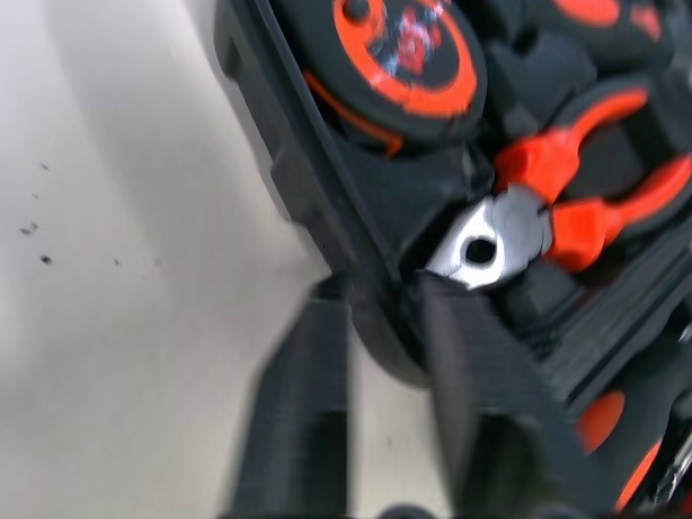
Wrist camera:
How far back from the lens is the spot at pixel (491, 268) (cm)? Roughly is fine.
About 12 centimetres.
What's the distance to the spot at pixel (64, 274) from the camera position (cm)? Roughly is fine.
Around 10 centimetres.
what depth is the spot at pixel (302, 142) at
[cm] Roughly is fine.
11 centimetres.
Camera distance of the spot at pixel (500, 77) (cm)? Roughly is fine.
Roughly 13 centimetres.
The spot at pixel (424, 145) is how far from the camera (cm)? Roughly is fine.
Somewhere near 12 centimetres.
